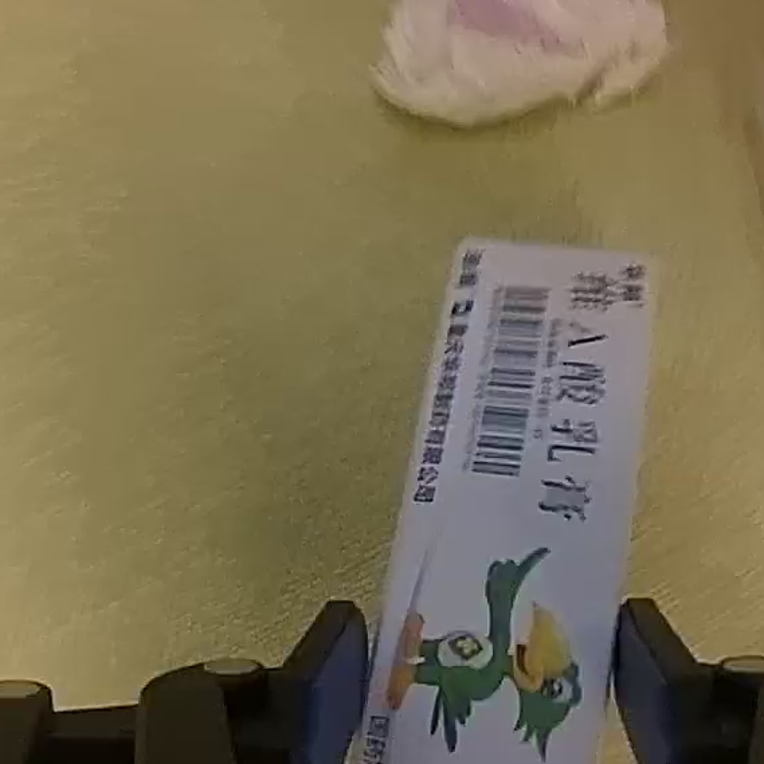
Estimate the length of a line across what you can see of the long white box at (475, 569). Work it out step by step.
Real size: about 3.5 cm
Opposite edges: (392, 557), (622, 592)
Apparent size = sqrt((622 - 392)^2 + (592 - 557)^2) = 233 px
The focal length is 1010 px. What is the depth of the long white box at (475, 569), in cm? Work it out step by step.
Depth = focal length * real size / apparent size = 1010 * 3.5 / 233 = 15.2 cm
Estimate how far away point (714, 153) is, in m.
0.229
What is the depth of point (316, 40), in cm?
23.2
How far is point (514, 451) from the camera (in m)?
0.156
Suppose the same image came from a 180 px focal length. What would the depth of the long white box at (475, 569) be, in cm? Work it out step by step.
Depth = focal length * real size / apparent size = 180 * 3.5 / 233 = 2.7 cm
